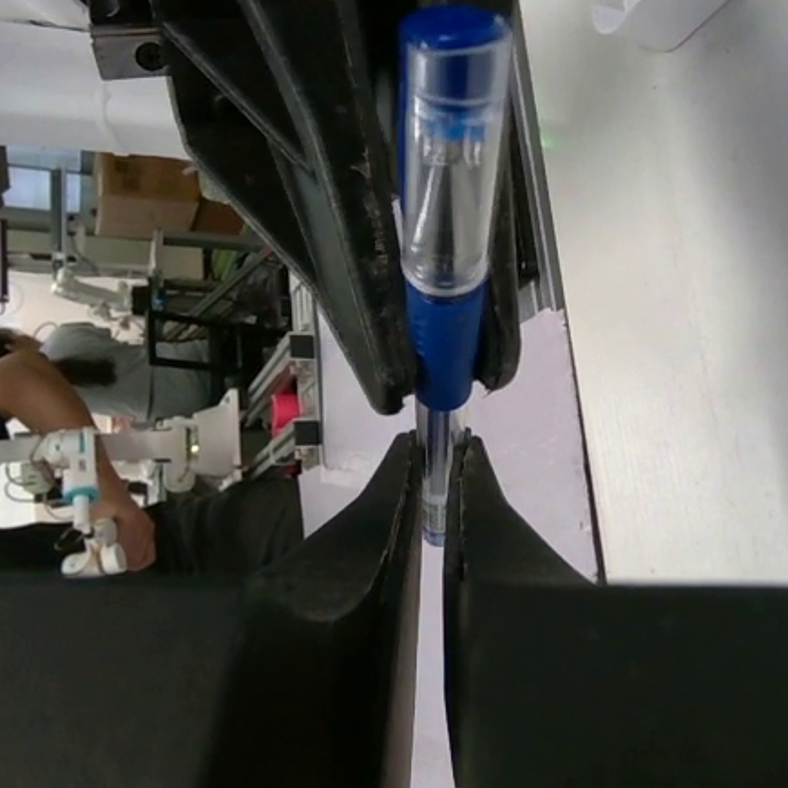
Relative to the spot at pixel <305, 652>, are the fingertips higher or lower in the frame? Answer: higher
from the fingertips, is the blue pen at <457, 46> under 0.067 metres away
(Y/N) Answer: N
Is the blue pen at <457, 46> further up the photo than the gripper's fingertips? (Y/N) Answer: Y
